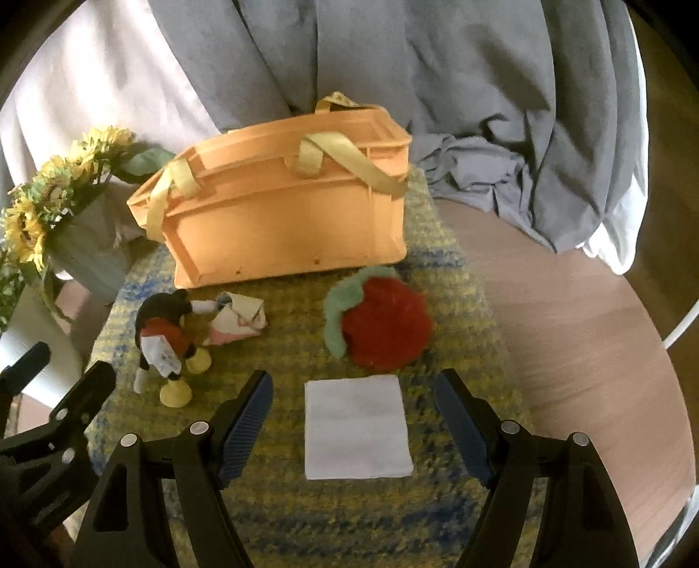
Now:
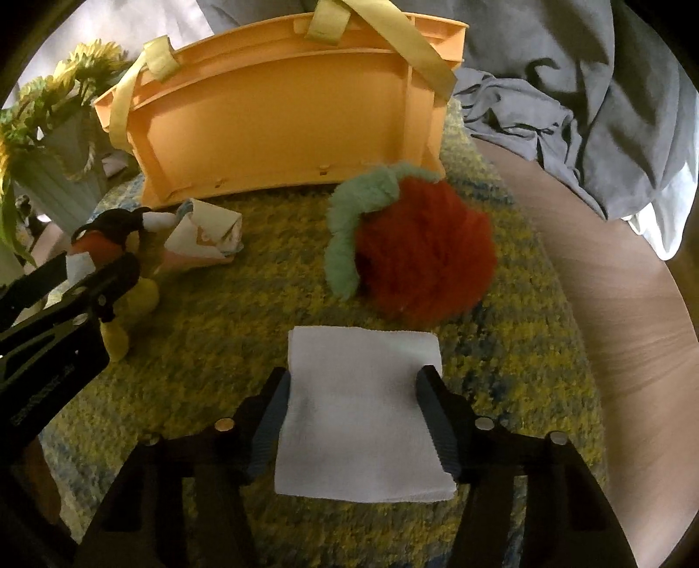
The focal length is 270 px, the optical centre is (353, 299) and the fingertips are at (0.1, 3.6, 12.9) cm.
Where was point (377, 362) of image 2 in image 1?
[360, 397]
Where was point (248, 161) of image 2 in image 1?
[260, 255]
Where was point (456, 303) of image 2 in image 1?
[405, 357]
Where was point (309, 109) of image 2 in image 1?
[302, 219]
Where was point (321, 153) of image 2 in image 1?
[314, 249]
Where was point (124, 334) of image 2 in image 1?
[188, 387]
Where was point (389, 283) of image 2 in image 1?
[363, 348]
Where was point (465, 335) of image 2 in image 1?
[417, 372]
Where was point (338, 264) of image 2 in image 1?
[333, 338]
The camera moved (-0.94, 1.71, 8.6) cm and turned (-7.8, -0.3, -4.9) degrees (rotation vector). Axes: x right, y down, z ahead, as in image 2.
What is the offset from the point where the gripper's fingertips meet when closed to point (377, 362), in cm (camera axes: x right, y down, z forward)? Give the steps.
Same point in image 1: (360, 397)
Lens distortion: small
Without the rotation = (360, 397) rotated by (7.8, 0.3, 4.9) degrees = (355, 357)
Parallax in x = 355 - 377 = -22 px
Pixels from centre = 355 - 353 = 2 px
Depth = (focal length × move right - pixels from centre × move ahead) / parallax = (270 × (-0.94) - 2 × 8.6) / (-22) = (-253.8 - 17.2) / (-22) = -271 / (-22) = 12.3 cm
Right of the camera = (x - centre x) × depth / focal length = (377 - 353) × 12.3 / 270 = 1.1 cm
Down from the camera = (y - centre y) × depth / focal length = (362 - 299) × 12.3 / 270 = 2.9 cm
Offset = (right, down, depth) - fingertips = (1.1, 2.9, 12.3) - (0.1, 3.6, 12.9) = (1.0, -0.7, -0.6) cm
Would the fingertips close on that exact spot? yes
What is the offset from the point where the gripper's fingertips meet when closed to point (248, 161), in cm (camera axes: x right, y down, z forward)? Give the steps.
Same point in image 1: (260, 255)
Lens distortion: too large to triangulate
Depth ≈ 18.7 cm
Right of the camera ≈ -8.5 cm
Down from the camera ≈ -11.2 cm
Offset = (right, down, depth) - fingertips = (-8.5, -11.2, 18.7) - (0.1, 3.6, 12.9) = (-8.6, -14.8, 5.8) cm
Would the fingertips close on that exact spot? no
